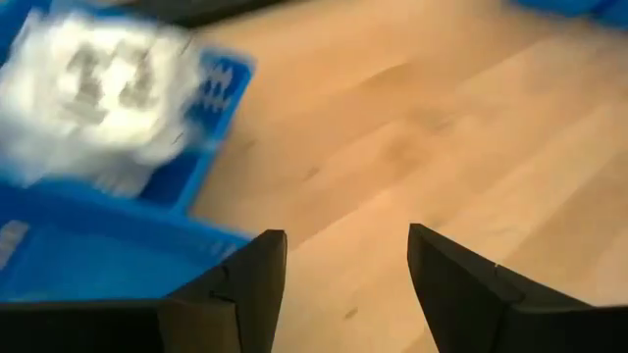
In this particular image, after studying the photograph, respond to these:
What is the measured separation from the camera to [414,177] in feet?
0.864

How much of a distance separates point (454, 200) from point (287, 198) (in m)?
0.138

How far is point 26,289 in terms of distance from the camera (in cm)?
17.8

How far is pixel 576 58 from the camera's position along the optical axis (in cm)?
38.3

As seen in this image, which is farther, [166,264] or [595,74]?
[595,74]

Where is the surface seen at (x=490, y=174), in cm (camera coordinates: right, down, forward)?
(15.4, -0.5, 28.1)

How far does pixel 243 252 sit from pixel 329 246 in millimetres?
150

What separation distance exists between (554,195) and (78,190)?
0.358 metres

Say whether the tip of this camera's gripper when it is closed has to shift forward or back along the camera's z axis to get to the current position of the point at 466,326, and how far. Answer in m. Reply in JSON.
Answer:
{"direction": "back", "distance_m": 0.039}

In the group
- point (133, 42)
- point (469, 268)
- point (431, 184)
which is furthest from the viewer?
point (431, 184)

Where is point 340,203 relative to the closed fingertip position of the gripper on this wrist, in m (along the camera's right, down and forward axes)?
(0.008, -0.001, 0.132)

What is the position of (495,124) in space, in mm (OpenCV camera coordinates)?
(174, -55, 308)

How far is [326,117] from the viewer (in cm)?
27.3

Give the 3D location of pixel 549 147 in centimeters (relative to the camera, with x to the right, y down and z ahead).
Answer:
(22.8, -3.2, 30.9)

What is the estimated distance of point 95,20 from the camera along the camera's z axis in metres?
0.192

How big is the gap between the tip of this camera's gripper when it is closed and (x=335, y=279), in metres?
0.119

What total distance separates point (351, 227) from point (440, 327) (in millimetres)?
152

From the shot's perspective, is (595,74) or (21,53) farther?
(595,74)

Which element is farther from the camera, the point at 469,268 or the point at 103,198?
the point at 103,198

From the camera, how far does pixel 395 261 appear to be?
23.1 cm

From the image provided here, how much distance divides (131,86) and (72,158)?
49 mm

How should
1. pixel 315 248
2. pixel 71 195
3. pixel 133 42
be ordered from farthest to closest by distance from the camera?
pixel 315 248
pixel 133 42
pixel 71 195

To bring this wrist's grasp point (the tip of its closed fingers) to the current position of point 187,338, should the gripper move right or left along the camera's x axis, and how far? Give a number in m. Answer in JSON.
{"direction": "left", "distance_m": 0.027}

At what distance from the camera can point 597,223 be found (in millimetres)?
281

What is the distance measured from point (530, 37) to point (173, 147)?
16.86 inches

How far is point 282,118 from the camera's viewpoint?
263mm

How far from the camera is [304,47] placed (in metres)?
0.302
